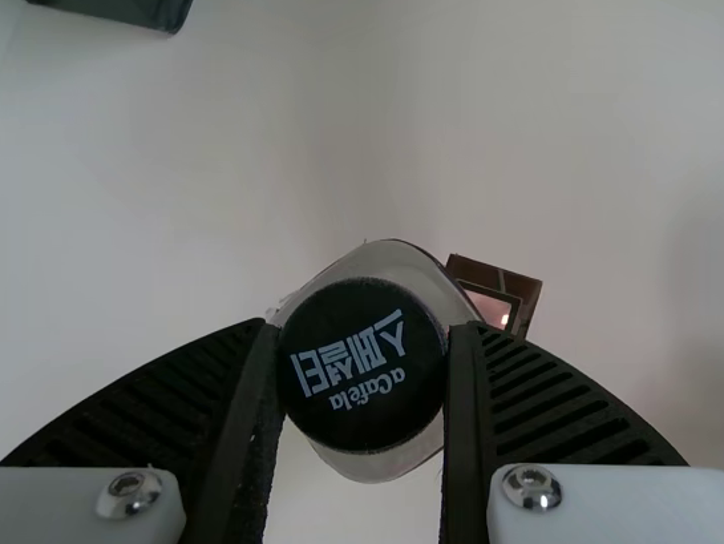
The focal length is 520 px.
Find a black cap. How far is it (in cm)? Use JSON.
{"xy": [362, 347], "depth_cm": 11.7}
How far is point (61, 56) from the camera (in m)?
0.385
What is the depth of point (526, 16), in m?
0.339
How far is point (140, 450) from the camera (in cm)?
8.1
